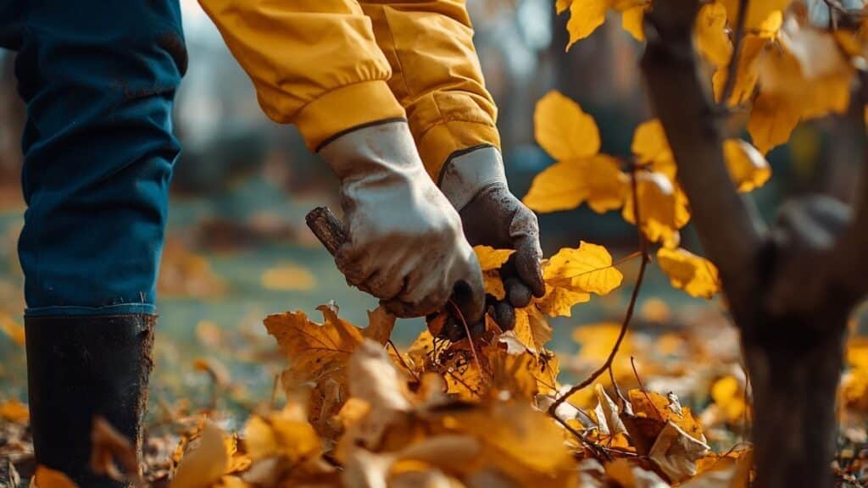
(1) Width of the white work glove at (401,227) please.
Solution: 4.4 inches.
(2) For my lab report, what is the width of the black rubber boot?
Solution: 4.6 inches.
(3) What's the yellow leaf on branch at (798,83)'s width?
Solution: 2.5 inches.
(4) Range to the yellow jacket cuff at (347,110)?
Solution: 43.2 inches.
